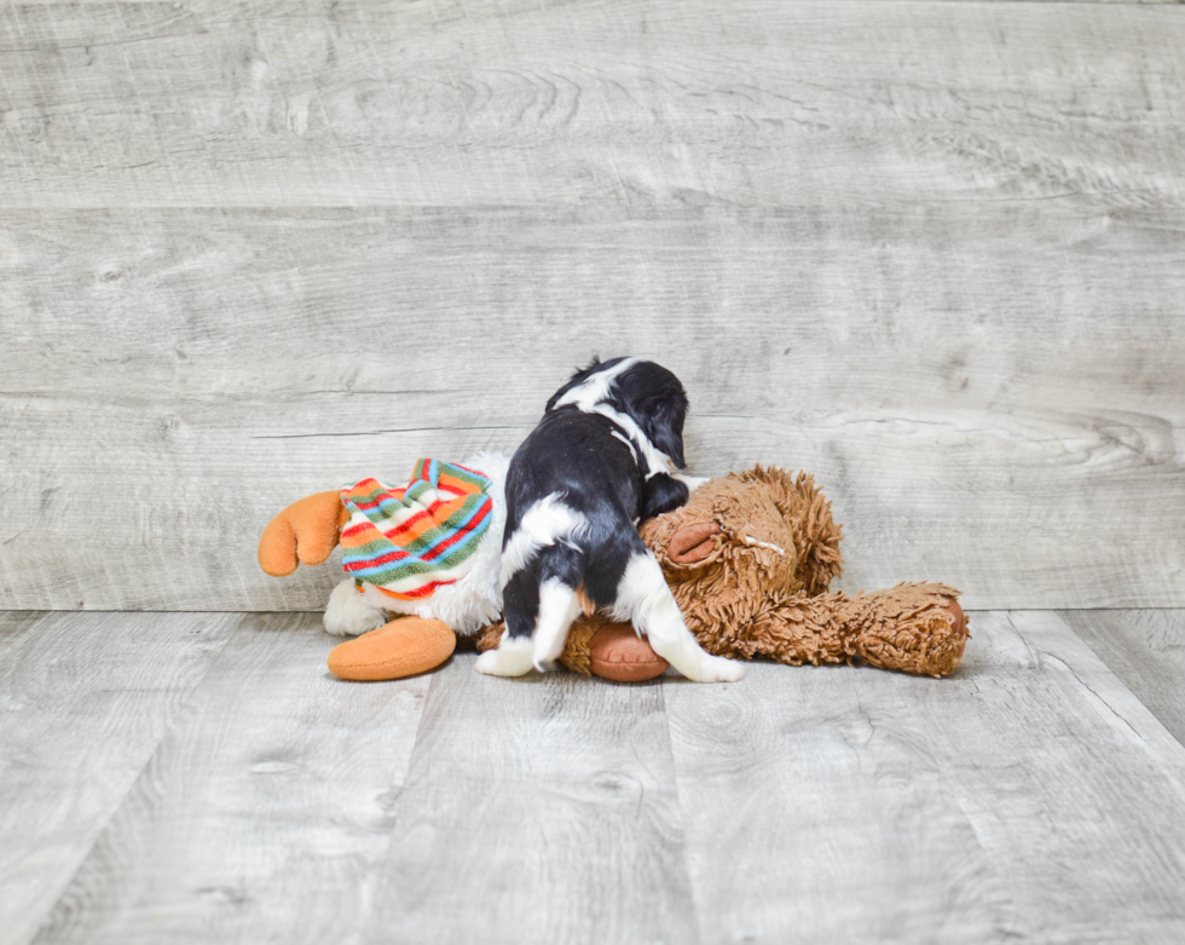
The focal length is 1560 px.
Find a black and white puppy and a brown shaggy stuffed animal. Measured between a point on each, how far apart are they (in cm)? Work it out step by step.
Black and white puppy: pixel (595, 520), depth ≈ 106.0 cm
Brown shaggy stuffed animal: pixel (772, 589), depth ≈ 113.2 cm
Difference in the image plane ≈ 13.9 cm
Depth difference = 113.2 - 106.0 = 7.2 cm
Straight-line distance = sqrt(difference in the image plane^2 + depth difference^2) = sqrt(13.9^2 + 7.2^2) = 15.7 cm
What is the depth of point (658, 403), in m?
1.140
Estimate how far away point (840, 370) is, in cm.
121.3
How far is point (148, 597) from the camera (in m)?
1.237
